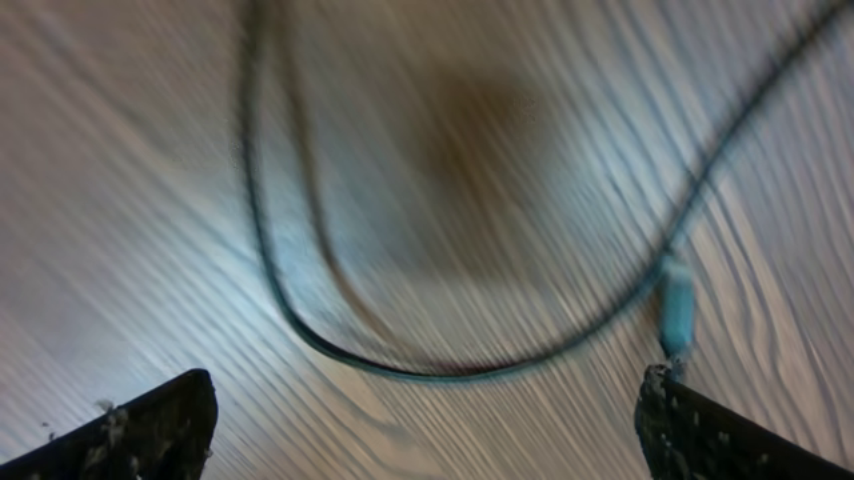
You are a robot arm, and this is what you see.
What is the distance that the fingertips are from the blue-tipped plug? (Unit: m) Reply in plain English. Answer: That's about 0.116m.
